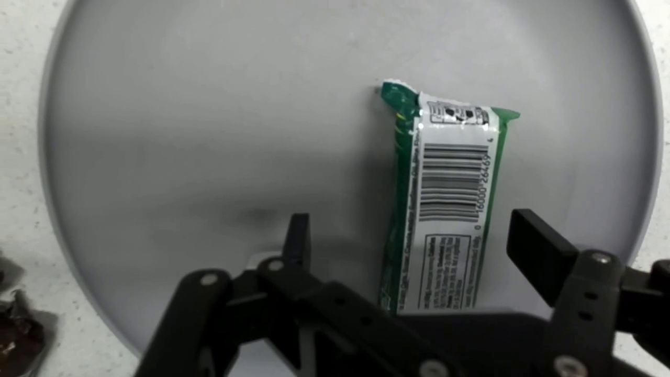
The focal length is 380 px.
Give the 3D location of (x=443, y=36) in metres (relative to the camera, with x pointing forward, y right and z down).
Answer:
(0.163, 0.045, -0.063)

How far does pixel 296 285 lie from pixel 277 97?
96 mm

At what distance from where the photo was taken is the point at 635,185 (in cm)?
16.9

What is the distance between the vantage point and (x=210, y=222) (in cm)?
18.4

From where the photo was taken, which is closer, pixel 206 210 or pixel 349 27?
pixel 349 27

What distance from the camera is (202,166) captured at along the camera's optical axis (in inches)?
6.99

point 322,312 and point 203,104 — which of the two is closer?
point 322,312

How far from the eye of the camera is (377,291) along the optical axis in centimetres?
19.1

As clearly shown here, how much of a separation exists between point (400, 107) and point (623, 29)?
95mm

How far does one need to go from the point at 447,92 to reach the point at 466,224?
5.8cm

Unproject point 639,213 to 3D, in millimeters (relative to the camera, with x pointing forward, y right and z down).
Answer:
(170, 134, 13)

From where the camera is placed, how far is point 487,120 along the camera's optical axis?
5.77 inches

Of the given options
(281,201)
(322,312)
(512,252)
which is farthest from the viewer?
(281,201)

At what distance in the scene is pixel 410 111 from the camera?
0.149 meters

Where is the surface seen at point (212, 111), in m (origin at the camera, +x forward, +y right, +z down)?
(0.172, -0.057, -0.032)

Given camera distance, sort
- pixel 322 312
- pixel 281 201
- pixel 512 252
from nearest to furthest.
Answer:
pixel 322 312 < pixel 512 252 < pixel 281 201

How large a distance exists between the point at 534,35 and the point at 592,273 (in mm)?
105

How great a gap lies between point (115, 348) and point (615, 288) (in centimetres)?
22.7

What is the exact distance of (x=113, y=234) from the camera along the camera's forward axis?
0.182 metres

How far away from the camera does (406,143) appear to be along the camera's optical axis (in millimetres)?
149

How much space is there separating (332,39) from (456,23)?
0.053 m

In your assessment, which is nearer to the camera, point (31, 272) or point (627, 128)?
point (627, 128)

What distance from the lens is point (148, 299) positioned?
0.190m
